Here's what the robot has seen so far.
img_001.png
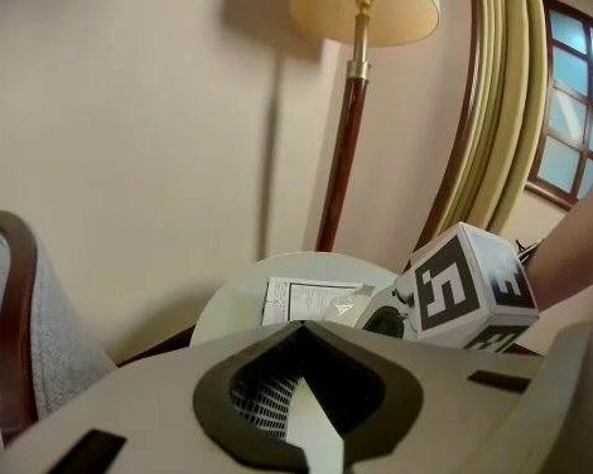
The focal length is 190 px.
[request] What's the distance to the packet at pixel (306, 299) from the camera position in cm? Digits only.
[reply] 32.2
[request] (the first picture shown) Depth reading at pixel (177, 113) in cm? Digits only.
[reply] 36.5
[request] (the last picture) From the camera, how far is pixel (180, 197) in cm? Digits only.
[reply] 47.9
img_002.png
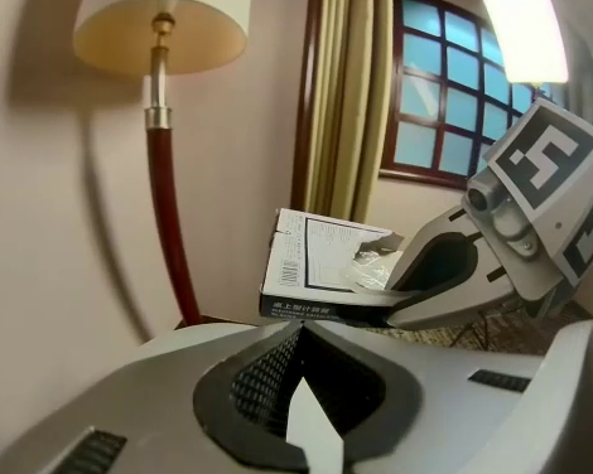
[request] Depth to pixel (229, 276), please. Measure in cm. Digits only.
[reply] 89.5
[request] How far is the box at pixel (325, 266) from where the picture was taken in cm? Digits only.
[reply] 17.3
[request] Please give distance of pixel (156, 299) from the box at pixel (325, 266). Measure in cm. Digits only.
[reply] 93.2
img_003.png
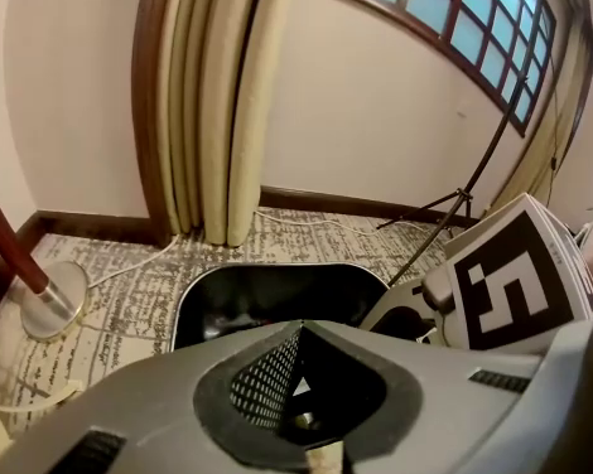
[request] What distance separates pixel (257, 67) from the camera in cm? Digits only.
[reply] 31.4
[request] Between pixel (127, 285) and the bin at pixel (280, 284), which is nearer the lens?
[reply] bin at pixel (280, 284)
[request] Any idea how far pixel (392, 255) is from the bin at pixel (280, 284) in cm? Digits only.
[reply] 72.5
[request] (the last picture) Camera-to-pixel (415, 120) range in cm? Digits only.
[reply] 70.4
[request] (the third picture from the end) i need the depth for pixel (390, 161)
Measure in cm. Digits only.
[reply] 71.5
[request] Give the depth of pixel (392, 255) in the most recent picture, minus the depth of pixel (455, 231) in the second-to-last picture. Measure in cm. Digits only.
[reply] 71.2
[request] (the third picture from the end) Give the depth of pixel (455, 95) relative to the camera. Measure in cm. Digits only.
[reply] 46.5
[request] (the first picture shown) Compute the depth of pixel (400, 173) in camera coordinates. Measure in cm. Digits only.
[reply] 70.3
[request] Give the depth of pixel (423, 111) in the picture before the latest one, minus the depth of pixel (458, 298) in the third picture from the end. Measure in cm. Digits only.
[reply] 66.3
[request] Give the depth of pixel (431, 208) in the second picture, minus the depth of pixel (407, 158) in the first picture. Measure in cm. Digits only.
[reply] 26.6
